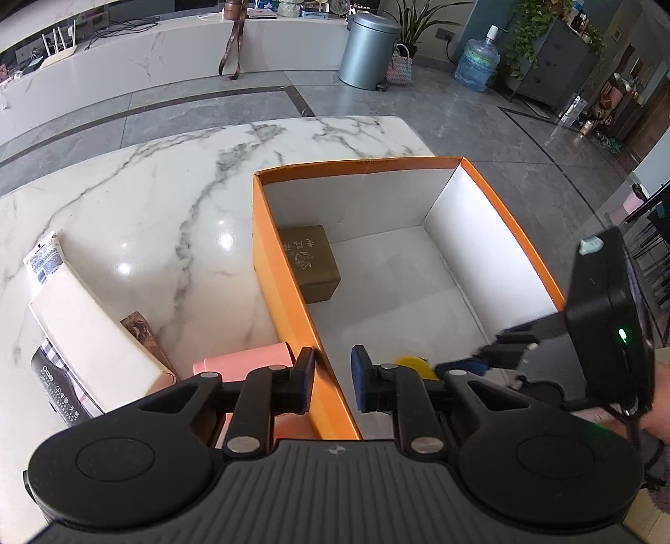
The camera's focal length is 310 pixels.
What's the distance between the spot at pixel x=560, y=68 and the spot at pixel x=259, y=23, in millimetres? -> About 2370 millimetres, straight-line.
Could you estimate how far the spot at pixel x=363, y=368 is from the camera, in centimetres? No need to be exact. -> 11 centimetres, roughly.
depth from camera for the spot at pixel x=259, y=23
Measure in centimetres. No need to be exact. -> I'd say 102 centimetres.
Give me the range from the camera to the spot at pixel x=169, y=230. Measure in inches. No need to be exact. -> Roughly 11 inches from the viewpoint.
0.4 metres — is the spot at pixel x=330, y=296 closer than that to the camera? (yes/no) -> yes
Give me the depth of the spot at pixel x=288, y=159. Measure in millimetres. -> 367 millimetres or so.
